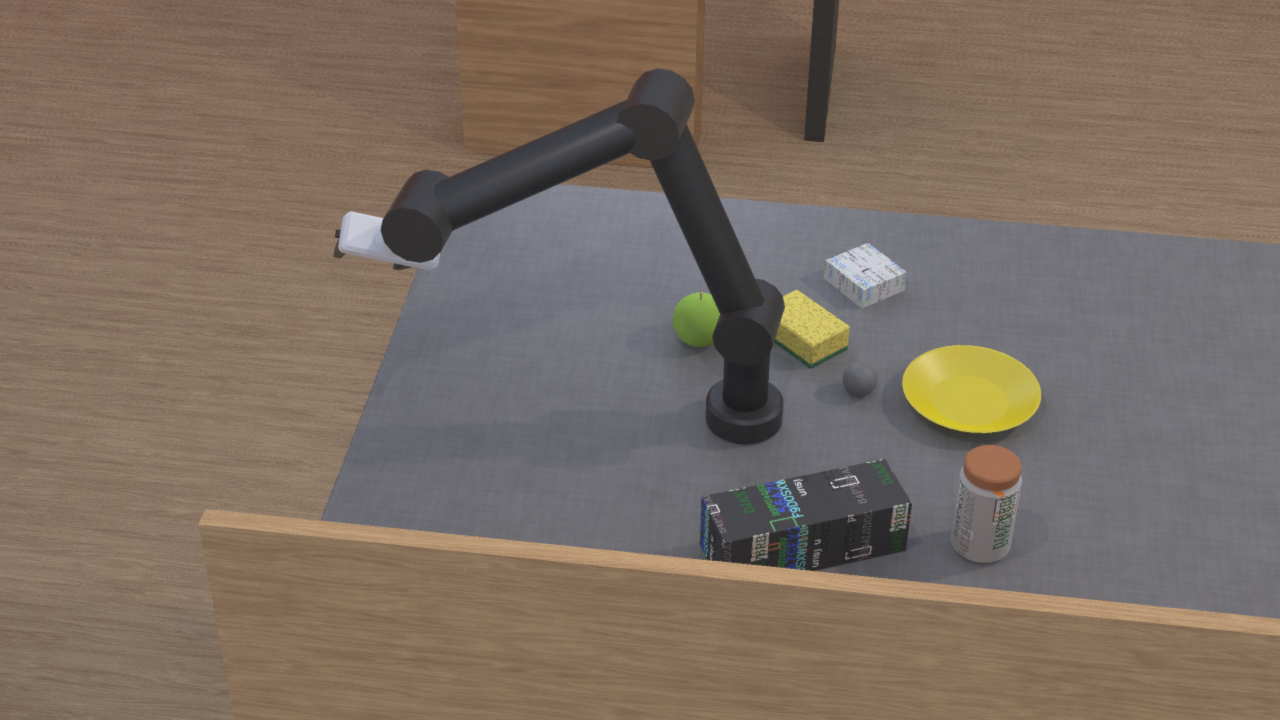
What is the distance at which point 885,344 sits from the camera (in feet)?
7.60

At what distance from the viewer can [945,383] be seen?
88.76 inches

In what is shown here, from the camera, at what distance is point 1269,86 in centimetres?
444.1

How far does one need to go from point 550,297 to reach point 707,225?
0.41 meters

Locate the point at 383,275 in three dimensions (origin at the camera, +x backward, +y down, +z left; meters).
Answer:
(-3.852, -0.166, 0.504)

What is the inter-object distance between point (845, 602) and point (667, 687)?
0.20 meters

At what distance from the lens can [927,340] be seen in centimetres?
232.4

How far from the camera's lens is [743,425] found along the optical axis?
2.15 metres

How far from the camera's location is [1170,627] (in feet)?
5.33

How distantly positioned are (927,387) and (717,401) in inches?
9.93

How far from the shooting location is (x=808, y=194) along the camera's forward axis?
160.83 inches

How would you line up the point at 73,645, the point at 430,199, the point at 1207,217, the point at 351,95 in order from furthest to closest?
the point at 351,95
the point at 1207,217
the point at 73,645
the point at 430,199

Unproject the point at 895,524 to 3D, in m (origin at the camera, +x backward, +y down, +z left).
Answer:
(-2.014, 0.169, -0.263)

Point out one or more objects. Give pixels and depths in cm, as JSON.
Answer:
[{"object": "sponge", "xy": [810, 331], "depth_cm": 227.7}, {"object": "plate", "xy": [971, 389], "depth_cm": 224.6}]

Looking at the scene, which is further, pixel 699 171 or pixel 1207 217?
pixel 1207 217

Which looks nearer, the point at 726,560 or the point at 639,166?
the point at 726,560

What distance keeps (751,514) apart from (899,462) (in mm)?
244

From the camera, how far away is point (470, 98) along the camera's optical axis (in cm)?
411.0
